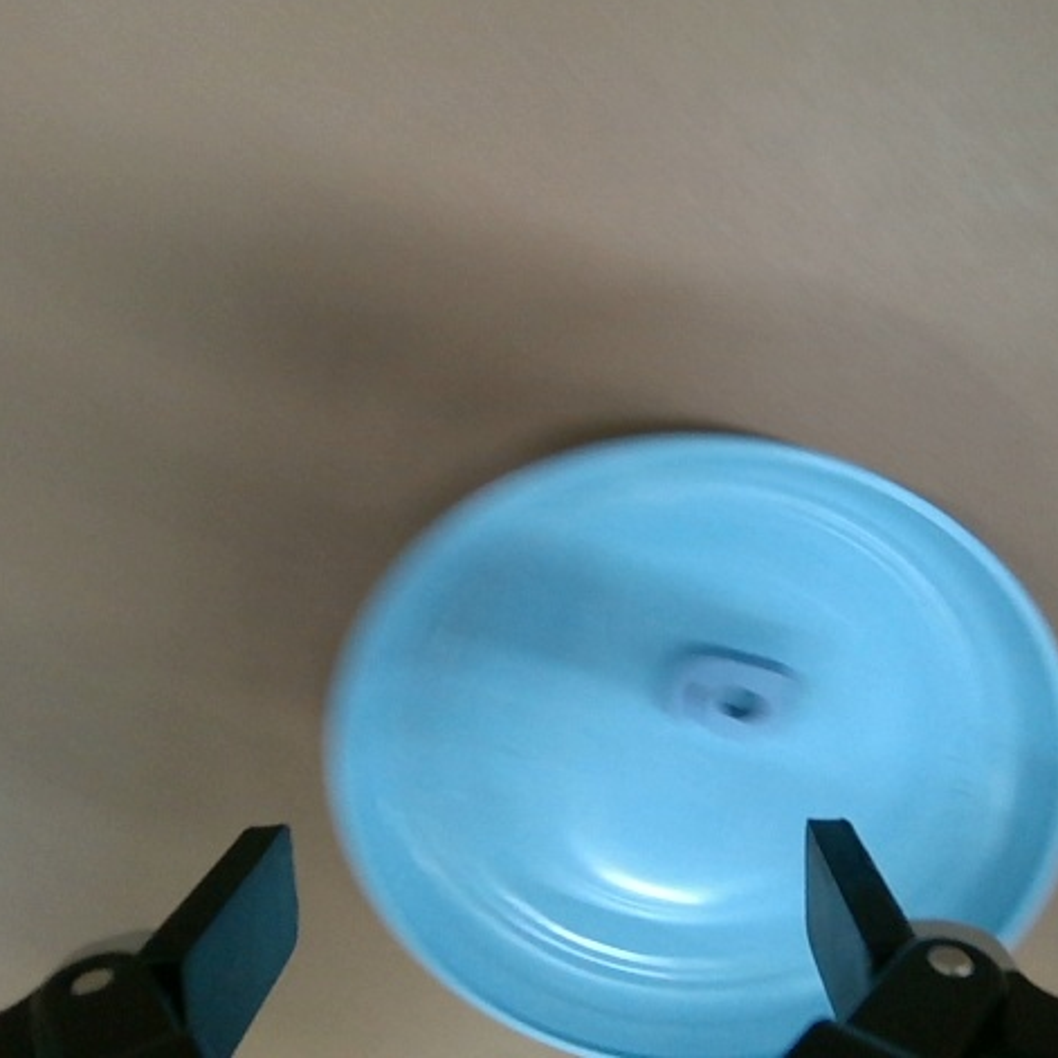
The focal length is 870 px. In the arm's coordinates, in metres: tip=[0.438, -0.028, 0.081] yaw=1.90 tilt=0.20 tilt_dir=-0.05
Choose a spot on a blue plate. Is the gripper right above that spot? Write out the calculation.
Blue plate: at (663, 652)
Spot straight below the gripper: (587, 646)
Error right in the picture: about 0.021 m
Error up in the picture: about -0.002 m
Picture right, in the arm's axes = (cos(yaw), sin(yaw)) = (cos(1.90), sin(1.90)) = (-0.323, 0.946)
Picture up, in the arm's axes = (-sin(yaw), cos(yaw)) = (-0.946, -0.323)
Move = error right * picture right + error up * picture up = 0.021 * (-0.323, 0.946) + (-0.002) * (-0.946, -0.323) = (-0.005, 0.021) m
Goal = tip + move = (0.438, -0.028) + (-0.005, 0.021) = (0.433, -0.007) m
Distance to move = sqrt((-0.005)^2 + 0.021^2) = 0.022 m
Lined up (within 0.02 m)? 0.022 >= 0.02, so no
